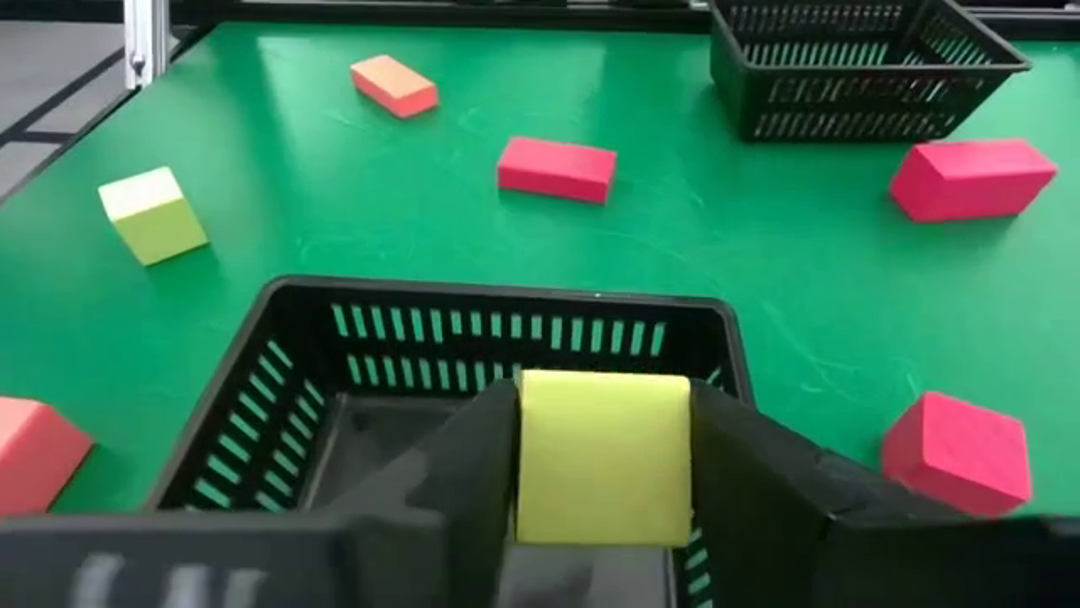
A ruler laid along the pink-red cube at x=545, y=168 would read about 6.2 centimetres.
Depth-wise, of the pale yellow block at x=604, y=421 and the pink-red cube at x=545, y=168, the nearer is the pale yellow block.
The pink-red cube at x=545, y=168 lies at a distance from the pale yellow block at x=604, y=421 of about 21.9 centimetres.
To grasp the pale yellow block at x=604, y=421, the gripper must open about 2.9 centimetres.
